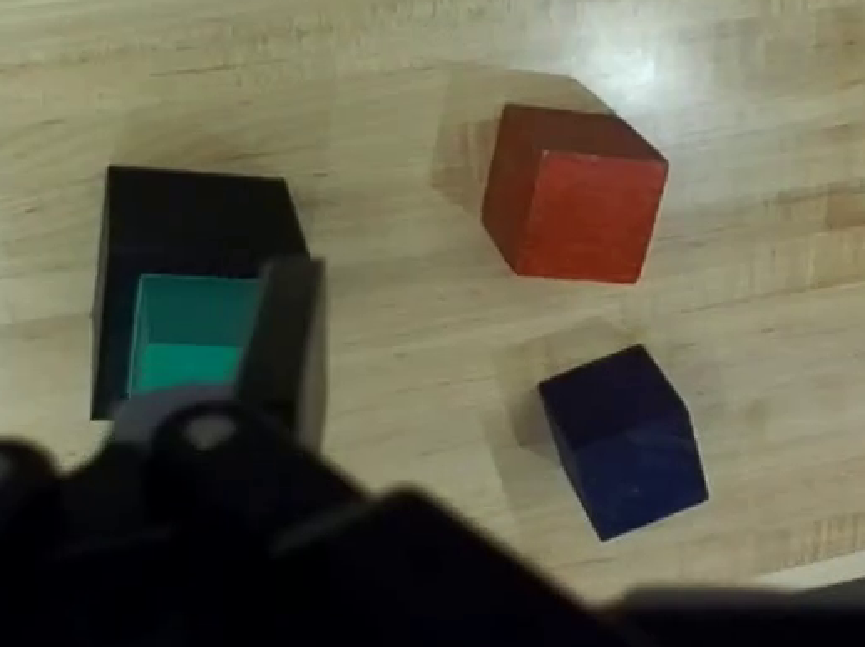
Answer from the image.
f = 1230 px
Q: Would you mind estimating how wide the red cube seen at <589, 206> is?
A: about 7.0 cm
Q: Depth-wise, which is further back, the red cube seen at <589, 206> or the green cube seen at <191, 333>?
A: the red cube
